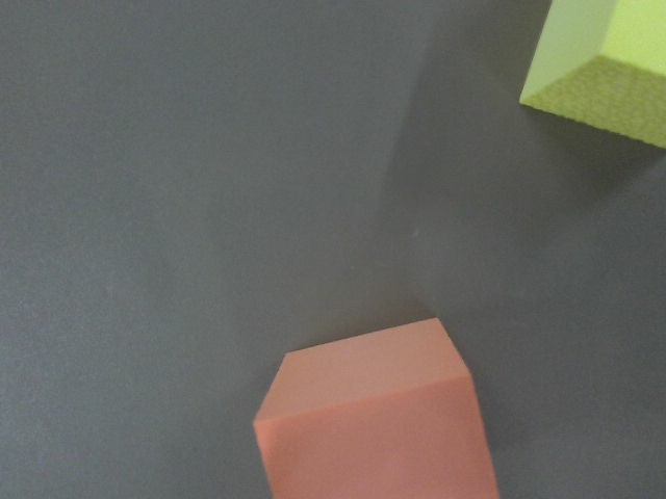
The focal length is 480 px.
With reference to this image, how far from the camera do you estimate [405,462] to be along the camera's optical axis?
126 mm

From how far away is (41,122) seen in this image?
19.1cm

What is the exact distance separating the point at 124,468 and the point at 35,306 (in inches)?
3.11

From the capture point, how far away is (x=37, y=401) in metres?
0.21

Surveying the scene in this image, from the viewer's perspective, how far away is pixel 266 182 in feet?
0.62

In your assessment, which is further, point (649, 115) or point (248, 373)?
point (248, 373)

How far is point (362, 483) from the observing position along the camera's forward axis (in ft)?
0.42

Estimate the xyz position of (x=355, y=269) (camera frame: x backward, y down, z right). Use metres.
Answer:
(-0.190, 0.007, 0.009)

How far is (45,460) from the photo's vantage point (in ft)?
0.69

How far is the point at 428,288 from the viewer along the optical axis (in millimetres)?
189

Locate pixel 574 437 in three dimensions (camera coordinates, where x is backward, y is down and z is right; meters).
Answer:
(-0.193, 0.074, 0.097)

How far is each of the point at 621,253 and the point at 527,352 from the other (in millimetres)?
52

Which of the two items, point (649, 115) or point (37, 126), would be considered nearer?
point (649, 115)

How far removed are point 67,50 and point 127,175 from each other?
53 millimetres

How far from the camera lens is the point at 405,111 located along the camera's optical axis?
7.13 inches

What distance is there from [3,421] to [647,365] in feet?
0.88

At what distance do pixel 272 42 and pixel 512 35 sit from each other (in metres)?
0.09

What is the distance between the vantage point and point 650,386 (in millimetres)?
188

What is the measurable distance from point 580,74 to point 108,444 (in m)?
0.22

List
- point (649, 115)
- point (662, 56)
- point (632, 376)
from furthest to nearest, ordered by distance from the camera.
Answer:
point (632, 376), point (649, 115), point (662, 56)

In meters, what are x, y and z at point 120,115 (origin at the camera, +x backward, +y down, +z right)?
(-0.188, -0.053, -0.083)

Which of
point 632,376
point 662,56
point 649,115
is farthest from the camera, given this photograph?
point 632,376

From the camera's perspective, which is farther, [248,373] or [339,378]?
[248,373]
